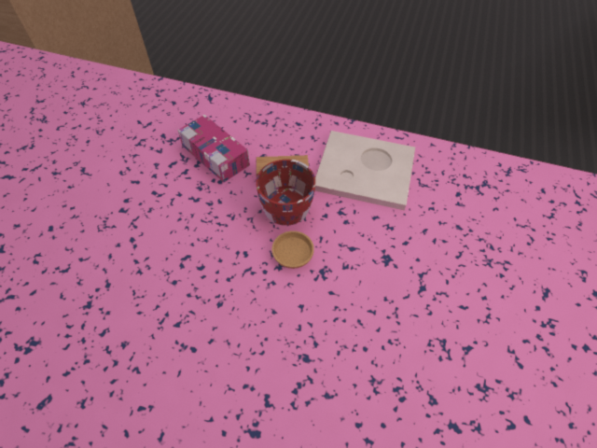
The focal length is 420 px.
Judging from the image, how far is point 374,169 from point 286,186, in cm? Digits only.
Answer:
13.6
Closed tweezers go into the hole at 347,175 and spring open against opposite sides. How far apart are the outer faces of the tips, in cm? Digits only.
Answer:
2.0
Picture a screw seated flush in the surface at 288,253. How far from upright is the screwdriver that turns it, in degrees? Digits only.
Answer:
0
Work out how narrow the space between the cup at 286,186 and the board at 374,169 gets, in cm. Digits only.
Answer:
1.4
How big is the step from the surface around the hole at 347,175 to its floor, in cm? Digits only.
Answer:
0.5
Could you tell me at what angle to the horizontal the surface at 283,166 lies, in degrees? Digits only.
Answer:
87
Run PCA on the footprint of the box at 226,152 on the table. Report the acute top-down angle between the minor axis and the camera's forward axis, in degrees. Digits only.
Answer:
46
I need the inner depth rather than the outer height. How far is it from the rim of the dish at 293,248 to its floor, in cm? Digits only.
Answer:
0.9
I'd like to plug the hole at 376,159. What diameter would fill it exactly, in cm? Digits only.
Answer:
4.8
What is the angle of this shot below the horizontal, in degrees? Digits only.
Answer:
55
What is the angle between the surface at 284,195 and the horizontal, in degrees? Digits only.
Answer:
0
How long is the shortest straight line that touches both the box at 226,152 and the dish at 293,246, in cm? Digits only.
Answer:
13.0
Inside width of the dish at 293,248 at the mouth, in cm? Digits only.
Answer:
4.9
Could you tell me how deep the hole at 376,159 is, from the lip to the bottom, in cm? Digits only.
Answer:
0.6
